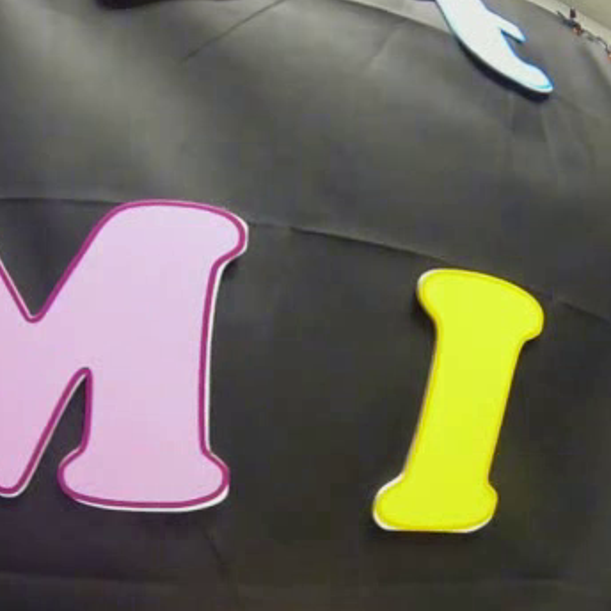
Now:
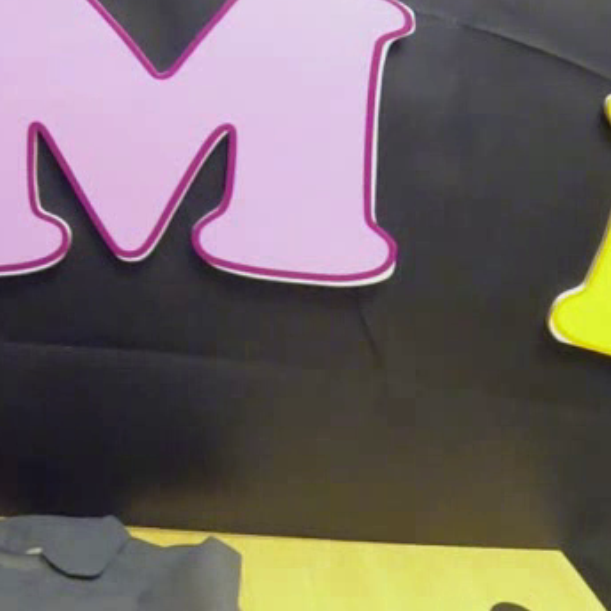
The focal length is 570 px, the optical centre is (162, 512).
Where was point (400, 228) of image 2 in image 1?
[231, 450]
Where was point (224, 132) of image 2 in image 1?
[83, 375]
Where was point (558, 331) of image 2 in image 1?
[382, 520]
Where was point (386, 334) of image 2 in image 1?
[228, 544]
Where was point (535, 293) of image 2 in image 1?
[357, 490]
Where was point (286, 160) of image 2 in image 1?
[134, 399]
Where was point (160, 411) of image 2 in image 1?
out of view
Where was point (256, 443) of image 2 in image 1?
out of view
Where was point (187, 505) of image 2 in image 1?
out of view
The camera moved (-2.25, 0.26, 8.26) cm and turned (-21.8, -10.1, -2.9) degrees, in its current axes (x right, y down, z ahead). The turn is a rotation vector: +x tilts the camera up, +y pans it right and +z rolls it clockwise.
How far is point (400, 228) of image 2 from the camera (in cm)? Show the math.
Match in image 1: (231, 450)
Lens distortion: too large to triangulate
Depth by eye ≈ 35.3 cm
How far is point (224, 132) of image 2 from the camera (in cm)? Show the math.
Match in image 1: (83, 375)
Lens distortion: too large to triangulate
Depth by eye ≈ 30.7 cm
